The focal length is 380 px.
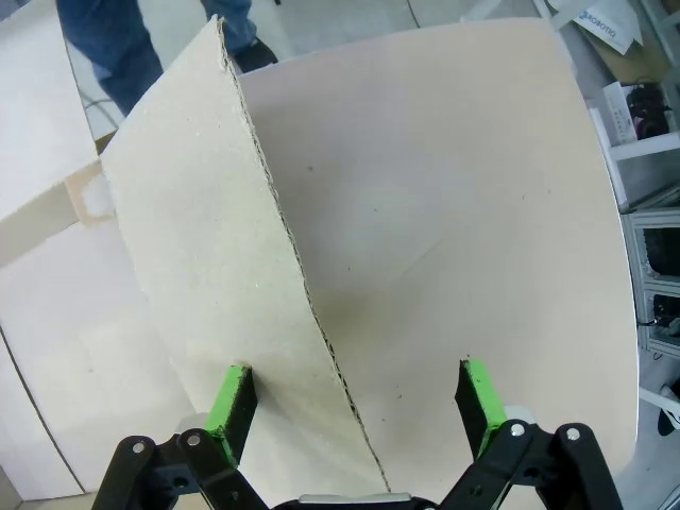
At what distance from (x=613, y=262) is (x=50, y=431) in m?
0.621

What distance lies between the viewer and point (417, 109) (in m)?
0.310

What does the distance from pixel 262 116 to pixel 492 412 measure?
0.276 m

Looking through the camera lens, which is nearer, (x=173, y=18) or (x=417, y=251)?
(x=417, y=251)

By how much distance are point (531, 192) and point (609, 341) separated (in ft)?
0.646

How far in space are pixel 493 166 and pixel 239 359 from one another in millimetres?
281

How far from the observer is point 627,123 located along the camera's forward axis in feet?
3.642

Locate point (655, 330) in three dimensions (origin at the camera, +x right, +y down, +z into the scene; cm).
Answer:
(130.1, 27.3, 120.5)

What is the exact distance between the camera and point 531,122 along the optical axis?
1.064 ft

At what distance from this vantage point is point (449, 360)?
32.9 centimetres

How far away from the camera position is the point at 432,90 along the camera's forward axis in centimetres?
31.1

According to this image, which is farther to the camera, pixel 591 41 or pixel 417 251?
pixel 591 41

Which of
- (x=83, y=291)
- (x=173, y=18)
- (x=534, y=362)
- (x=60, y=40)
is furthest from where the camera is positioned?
(x=173, y=18)

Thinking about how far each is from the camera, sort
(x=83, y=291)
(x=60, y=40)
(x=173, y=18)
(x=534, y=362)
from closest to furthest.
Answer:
(x=60, y=40) < (x=83, y=291) < (x=534, y=362) < (x=173, y=18)

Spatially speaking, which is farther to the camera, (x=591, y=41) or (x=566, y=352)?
(x=591, y=41)

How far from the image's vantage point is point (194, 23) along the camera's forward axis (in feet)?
3.268

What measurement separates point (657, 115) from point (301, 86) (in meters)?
1.621

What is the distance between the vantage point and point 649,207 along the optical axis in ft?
3.686

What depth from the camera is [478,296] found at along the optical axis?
12.90 inches

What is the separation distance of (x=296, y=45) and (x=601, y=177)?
106.7 cm

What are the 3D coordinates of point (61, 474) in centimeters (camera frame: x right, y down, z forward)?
(-30.0, 22.4, 28.9)

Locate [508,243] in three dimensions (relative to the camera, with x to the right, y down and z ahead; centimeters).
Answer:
(15.2, -1.9, 32.8)

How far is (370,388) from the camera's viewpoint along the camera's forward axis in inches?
12.66
